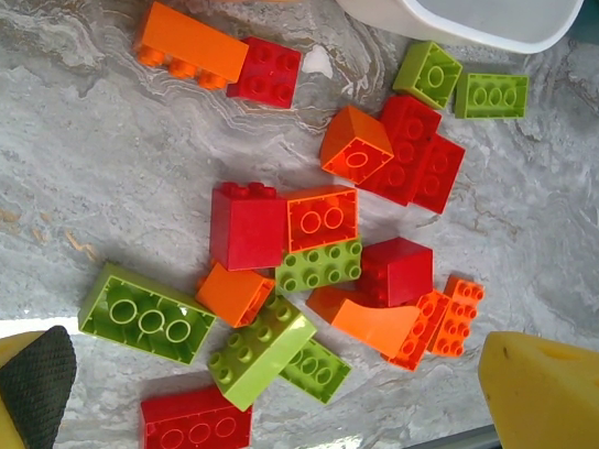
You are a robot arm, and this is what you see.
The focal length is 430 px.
Q: Q: lateral offset of the orange brick at (x=174, y=40) from the end effector's fingertips. (Unit: mm)
A: left 44mm
Q: Q: lateral offset of the lime brick at (x=130, y=309) from the end effector's fingertips. (Unit: mm)
A: left 72mm
Q: How far in the gripper's pointing direction does the orange brick at (x=174, y=40) lie beyond the fingertips? (Unit: mm)
A: roughly 134mm
Q: What's the range from the camera to the lime brick at (x=130, y=309)? (Unit: mm)
A: roughly 220mm
Q: What is the projected distance from the fingertips to the red lego at (x=272, y=64) along the approach direction? (Unit: mm)
A: roughly 166mm
